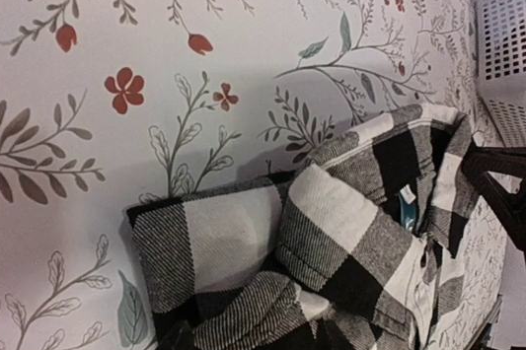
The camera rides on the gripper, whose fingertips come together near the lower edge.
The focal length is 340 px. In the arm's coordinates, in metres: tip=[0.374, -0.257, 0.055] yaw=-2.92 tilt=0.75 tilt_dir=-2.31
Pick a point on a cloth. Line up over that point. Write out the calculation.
Cloth: pixel (346, 267)
Going straight down, the gripper lands at: (221, 312)
Offset right in the picture ≈ 0.050 m
Offset up in the picture ≈ 0.009 m
Picture right, in the arm's axes = (cos(yaw), sin(yaw)) = (cos(-2.92), sin(-2.92)) = (-0.976, -0.220)
Picture up, in the arm's axes = (-sin(yaw), cos(yaw)) = (0.220, -0.976)
Move = offset right × picture right + offset up × picture up = 0.050 × (-0.976, -0.220) + 0.009 × (0.220, -0.976) = (-0.047, -0.020) m
New position = tip + move = (0.374, -0.257) + (-0.047, -0.020) = (0.327, -0.277) m
Distance to move = √((-0.047)² + (-0.020)²) = 0.051 m
Lined up before the move (within 0.02 m)? 0.051 ≥ 0.02, so no
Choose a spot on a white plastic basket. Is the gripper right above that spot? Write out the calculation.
White plastic basket: pixel (512, 81)
Going straight down, the gripper lands at: (221, 312)
Offset right in the picture ≈ 0.379 m
Offset up in the picture ≈ 0.140 m
Picture right, in the arm's axes = (cos(yaw), sin(yaw)) = (cos(-2.92), sin(-2.92)) = (-0.976, -0.220)
Picture up, in the arm's axes = (-sin(yaw), cos(yaw)) = (0.220, -0.976)
Move = offset right × picture right + offset up × picture up = 0.379 × (-0.976, -0.220) + 0.140 × (0.220, -0.976) = (-0.339, -0.220) m
New position = tip + move = (0.374, -0.257) + (-0.339, -0.220) = (0.035, -0.477) m
Distance to move = √((-0.339)² + (-0.220)²) = 0.404 m
Lined up (within 0.02 m)? 0.404 ≥ 0.02, so no
